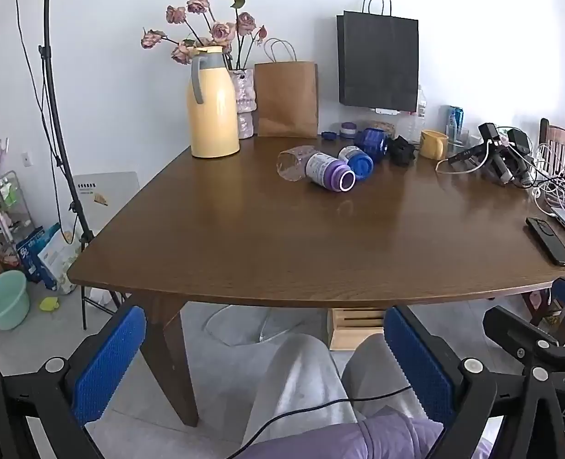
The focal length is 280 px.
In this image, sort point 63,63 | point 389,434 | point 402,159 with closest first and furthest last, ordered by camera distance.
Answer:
point 389,434, point 402,159, point 63,63

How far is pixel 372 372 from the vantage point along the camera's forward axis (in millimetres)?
434

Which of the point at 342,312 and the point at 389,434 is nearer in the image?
the point at 389,434

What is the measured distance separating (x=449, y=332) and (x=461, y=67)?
1098 mm

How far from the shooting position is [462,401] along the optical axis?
0.054 metres

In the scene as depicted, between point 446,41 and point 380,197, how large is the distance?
0.778m

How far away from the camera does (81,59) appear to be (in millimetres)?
814

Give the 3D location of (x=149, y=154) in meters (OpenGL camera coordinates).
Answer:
(-0.553, 0.314, -1.061)

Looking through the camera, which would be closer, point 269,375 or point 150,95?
point 269,375

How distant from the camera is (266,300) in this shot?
0.318m

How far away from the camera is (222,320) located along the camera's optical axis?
115.9 centimetres

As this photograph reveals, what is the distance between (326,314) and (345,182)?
0.815 meters

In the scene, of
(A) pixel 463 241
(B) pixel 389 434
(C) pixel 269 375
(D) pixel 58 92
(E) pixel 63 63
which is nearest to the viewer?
(B) pixel 389 434

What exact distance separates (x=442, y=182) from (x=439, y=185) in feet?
0.101

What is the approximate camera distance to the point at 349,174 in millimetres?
531

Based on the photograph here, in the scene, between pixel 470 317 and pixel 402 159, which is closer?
pixel 402 159

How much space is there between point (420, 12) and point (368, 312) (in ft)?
3.810

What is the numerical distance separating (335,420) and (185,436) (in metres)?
0.693

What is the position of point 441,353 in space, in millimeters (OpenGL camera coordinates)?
(52, -40, -74)

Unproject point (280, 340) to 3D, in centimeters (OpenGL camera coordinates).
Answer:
(-0.4, -44.9, -108.3)

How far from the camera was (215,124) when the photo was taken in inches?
27.39

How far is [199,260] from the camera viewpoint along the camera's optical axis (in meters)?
0.375

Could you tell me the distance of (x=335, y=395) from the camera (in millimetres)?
372
